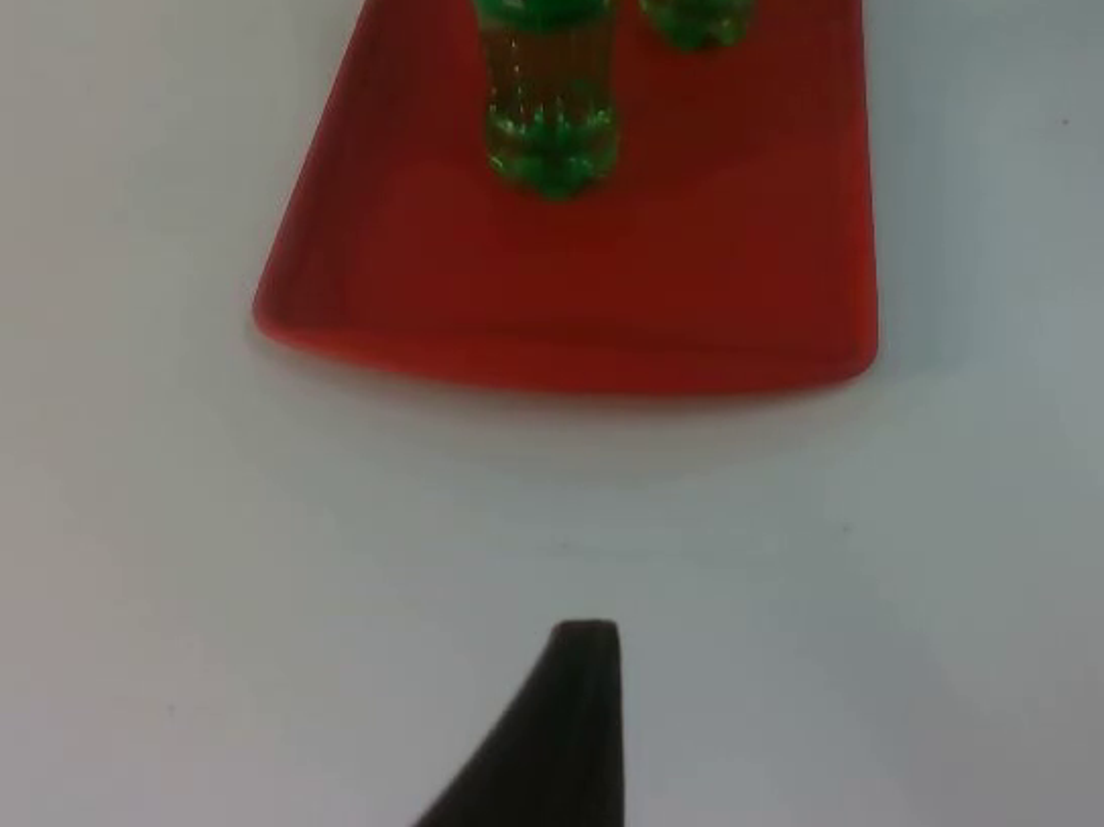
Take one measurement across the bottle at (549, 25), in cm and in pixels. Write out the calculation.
True size ≈ 5.4 cm
Endpoints: (478, 25), (612, 25)
Apparent size = 612 - 478 = 134 px
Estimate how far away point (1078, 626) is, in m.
0.439
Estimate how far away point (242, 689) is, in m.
0.415
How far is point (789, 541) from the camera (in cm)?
45.7
